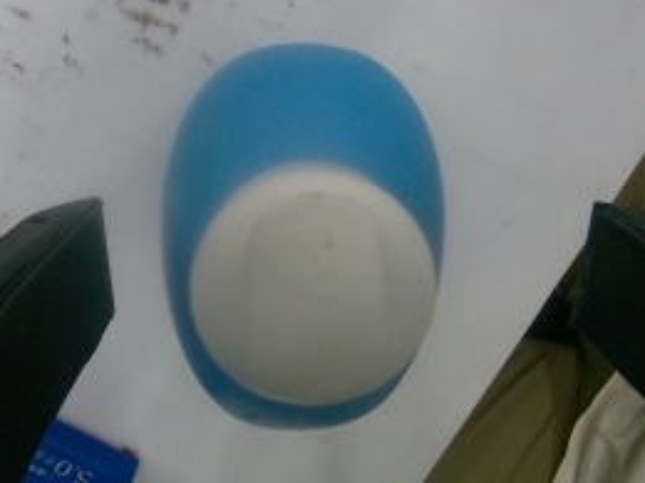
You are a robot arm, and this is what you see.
[request] Find the true width of the white cap. Use inches. Reply in plain English.
[reply] I'd say 1.2 inches.
[request] Could you estimate how far the white cap is from the camera in inches? Reply in plain English.
[reply] 2.4 inches, roughly.
